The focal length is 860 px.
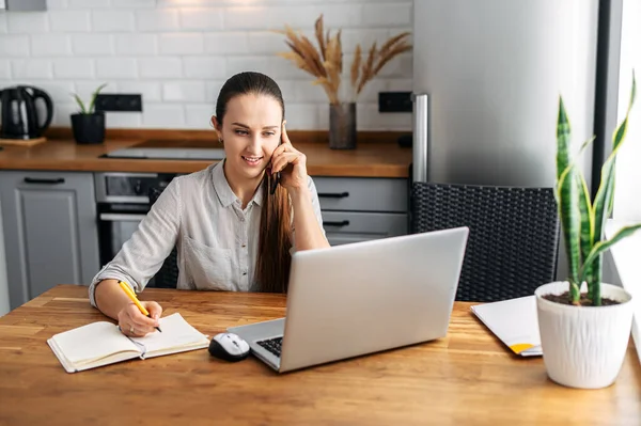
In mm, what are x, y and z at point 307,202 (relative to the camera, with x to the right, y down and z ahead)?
(-34, -27, 2158)

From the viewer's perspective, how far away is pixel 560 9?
279cm

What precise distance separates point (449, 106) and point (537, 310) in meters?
1.54

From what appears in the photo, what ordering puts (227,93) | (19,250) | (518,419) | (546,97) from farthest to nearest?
1. (19,250)
2. (546,97)
3. (227,93)
4. (518,419)

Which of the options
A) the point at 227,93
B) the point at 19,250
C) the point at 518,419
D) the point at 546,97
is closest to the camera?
the point at 518,419

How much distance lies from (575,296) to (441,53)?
1.61 m

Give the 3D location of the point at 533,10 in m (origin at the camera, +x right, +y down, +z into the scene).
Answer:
(0.70, -0.66, 2.79)

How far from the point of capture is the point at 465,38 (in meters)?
2.88

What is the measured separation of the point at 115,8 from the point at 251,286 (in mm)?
2095

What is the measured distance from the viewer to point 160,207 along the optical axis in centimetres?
217

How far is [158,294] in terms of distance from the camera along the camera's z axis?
2.00m

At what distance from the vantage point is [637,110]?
2.65 metres

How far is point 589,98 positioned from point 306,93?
1.32 metres

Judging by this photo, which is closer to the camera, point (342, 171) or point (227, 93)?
point (227, 93)

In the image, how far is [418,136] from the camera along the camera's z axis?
3.01 meters

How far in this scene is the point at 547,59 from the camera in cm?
282

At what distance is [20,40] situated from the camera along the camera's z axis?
3928 mm

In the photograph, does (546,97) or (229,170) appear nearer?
(229,170)

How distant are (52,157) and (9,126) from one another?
52cm

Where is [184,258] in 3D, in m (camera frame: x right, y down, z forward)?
(-0.35, 0.12, 2.23)

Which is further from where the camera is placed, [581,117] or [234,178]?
[581,117]

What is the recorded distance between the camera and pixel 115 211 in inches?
133

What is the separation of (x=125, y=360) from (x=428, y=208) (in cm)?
135
